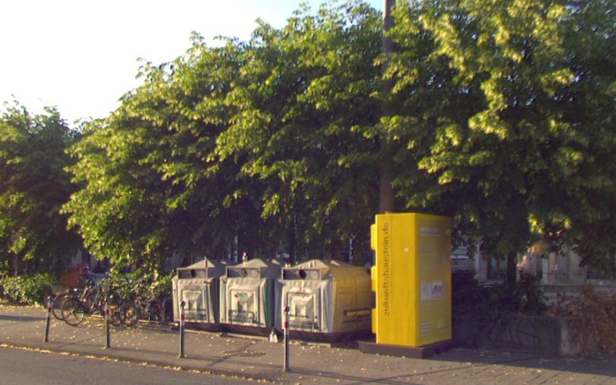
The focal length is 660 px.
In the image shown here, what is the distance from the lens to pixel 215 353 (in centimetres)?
1221

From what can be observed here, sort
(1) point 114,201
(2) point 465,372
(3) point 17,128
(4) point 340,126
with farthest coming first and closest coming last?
1. (3) point 17,128
2. (1) point 114,201
3. (4) point 340,126
4. (2) point 465,372

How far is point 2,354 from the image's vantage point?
11951 mm

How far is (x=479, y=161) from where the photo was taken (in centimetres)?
1134

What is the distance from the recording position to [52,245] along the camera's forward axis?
934 inches

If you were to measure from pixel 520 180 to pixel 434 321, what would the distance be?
9.03 ft

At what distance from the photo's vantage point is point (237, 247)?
1888 cm

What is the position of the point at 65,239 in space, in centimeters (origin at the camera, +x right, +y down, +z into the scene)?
(-906, 166, 2392)

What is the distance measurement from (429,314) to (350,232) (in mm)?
2816

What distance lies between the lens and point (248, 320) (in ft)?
44.6

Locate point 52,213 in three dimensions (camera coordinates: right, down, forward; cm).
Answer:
(-918, 71, 2301)

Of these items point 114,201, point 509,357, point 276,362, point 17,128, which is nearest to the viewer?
point 276,362

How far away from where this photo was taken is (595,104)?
436 inches

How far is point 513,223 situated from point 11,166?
19.0 m

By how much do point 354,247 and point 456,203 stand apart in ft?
9.54

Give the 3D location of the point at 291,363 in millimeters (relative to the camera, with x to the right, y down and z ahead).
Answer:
(-287, 2815, 11105)

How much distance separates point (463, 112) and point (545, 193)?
2045 mm

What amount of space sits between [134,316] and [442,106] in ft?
30.9

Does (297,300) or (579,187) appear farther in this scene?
(297,300)

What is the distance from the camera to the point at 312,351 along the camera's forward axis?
12.6 m

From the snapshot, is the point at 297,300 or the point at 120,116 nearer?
the point at 297,300

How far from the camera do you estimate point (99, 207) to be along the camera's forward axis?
1885 centimetres

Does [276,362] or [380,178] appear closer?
[276,362]
